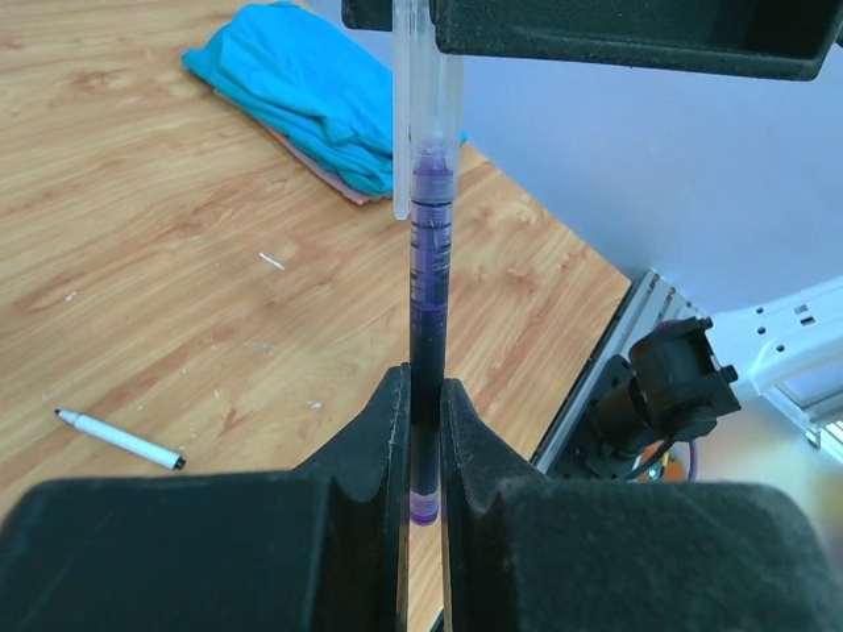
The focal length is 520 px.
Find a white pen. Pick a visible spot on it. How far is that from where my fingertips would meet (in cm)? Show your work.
Where the fingertips would meet: pixel (427, 385), depth ≈ 14.9 cm
White pen: pixel (160, 454), depth ≈ 33.3 cm
Forward = object depth - fingertip depth = 33.3 - 14.9 = 18.4 cm
Right of the fingertips ≈ -17.5 cm
Down from the fingertips ≈ 6.9 cm
Distance = √(forward² + right² + down²) = √(18.4² + (-17.5)² + 6.9²) = 26.3 cm
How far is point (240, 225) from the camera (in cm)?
47.4
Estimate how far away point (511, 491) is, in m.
0.03
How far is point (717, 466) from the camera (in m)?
0.57
